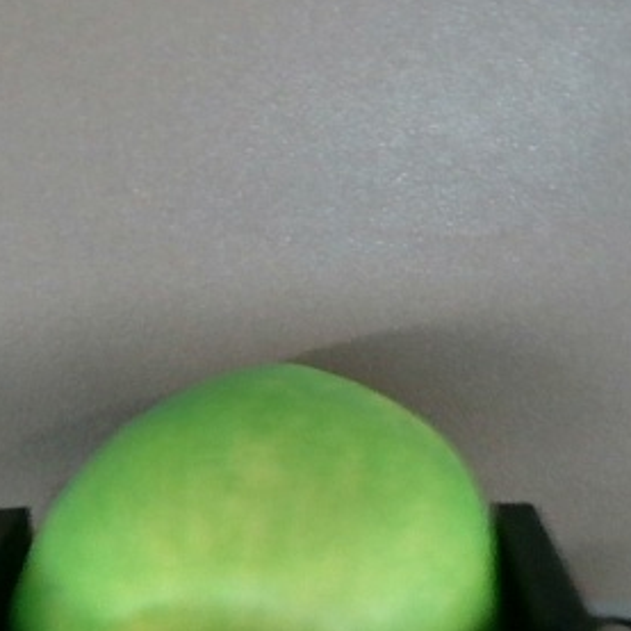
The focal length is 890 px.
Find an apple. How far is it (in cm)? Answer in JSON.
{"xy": [260, 577], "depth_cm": 11.3}
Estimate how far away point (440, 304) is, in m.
0.174
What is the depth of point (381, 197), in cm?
17.6
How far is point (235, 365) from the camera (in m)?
0.176
